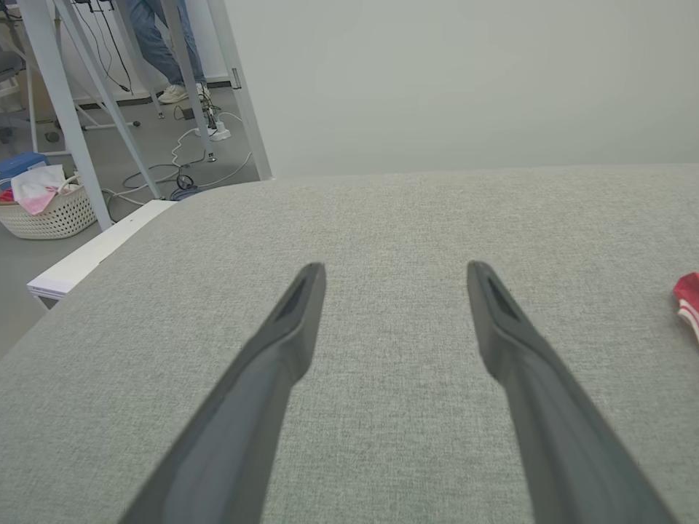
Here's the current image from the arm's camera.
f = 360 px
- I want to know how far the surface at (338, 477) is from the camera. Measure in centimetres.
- about 17.9 centimetres
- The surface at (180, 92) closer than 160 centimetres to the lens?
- nope
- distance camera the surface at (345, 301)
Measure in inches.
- about 10.3 inches
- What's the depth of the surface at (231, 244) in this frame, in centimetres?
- about 35.3 centimetres
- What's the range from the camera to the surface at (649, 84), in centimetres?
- about 52.1 centimetres
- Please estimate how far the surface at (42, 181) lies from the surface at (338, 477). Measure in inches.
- about 60.9 inches
